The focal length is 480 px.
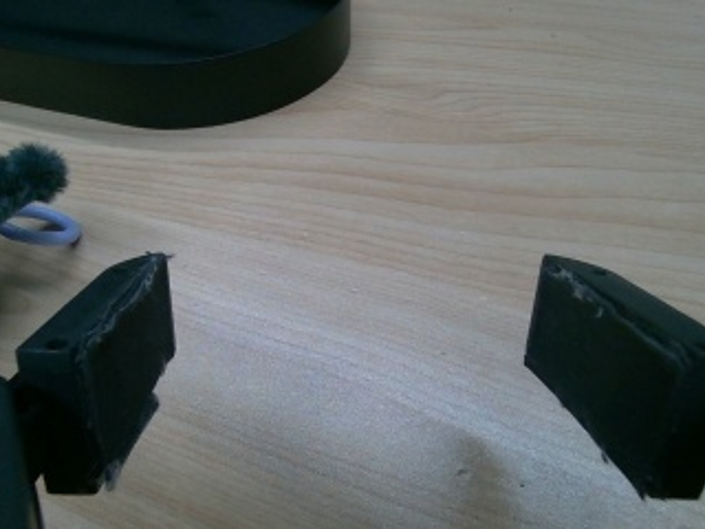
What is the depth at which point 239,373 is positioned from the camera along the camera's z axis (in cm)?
12.8

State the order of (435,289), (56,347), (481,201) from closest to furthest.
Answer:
1. (56,347)
2. (435,289)
3. (481,201)

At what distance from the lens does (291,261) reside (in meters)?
0.15

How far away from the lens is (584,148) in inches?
7.52

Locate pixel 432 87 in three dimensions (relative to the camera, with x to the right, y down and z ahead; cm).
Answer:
(3.6, -8.0, 22.0)

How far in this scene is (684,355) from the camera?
0.07 metres

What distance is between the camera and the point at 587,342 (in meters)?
0.08

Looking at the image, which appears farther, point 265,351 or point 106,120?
point 106,120

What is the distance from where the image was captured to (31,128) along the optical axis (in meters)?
0.20

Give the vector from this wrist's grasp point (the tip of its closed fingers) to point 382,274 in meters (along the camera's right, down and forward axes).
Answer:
(0.010, -0.003, 0.038)

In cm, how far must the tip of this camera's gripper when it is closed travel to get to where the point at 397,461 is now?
4.2

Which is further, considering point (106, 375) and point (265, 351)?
point (265, 351)

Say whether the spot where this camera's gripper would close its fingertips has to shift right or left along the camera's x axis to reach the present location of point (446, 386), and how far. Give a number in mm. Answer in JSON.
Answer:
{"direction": "right", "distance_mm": 25}

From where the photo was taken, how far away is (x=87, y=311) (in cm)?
6.9

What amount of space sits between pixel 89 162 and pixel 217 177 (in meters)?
0.06

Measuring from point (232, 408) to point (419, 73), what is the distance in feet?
0.58

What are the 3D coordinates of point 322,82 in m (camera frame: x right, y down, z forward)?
(-0.014, -0.085, 0.222)

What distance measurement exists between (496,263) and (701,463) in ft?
0.29

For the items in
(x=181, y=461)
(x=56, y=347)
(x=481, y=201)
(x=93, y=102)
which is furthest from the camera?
(x=93, y=102)

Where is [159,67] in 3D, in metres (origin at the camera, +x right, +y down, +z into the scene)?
(-0.075, -0.077, 0.180)

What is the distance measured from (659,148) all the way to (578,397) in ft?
0.48

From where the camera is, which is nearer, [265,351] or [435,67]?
[265,351]

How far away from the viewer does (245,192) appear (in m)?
0.17

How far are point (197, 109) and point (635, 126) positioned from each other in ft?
0.58

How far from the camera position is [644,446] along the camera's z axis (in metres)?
0.07

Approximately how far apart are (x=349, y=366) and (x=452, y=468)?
0.116ft

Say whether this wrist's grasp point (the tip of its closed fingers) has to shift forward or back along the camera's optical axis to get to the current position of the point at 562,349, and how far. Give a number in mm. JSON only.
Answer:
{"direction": "back", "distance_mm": 24}
